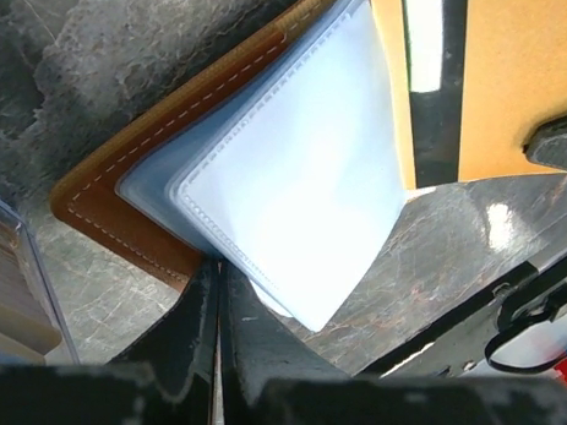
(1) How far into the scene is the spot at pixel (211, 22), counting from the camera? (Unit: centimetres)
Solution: Approx. 9.9 cm
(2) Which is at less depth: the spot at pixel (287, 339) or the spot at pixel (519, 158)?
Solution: The spot at pixel (287, 339)
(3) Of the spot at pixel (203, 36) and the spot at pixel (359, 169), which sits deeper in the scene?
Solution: The spot at pixel (359, 169)
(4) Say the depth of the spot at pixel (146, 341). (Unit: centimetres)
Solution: Approx. 8.6 cm
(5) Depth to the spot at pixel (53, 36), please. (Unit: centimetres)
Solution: Approx. 8.4 cm
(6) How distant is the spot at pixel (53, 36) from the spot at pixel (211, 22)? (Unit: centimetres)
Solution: Approx. 3.0 cm
